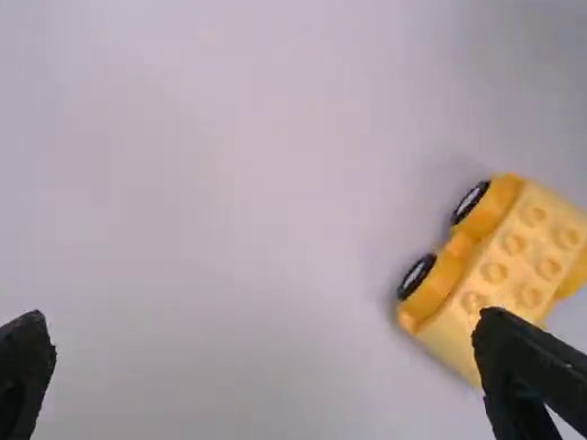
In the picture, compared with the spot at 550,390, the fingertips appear higher.
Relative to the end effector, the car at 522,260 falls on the right.
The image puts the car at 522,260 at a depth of 19cm.
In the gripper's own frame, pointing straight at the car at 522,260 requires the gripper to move down.
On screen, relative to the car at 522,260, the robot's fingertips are lower.
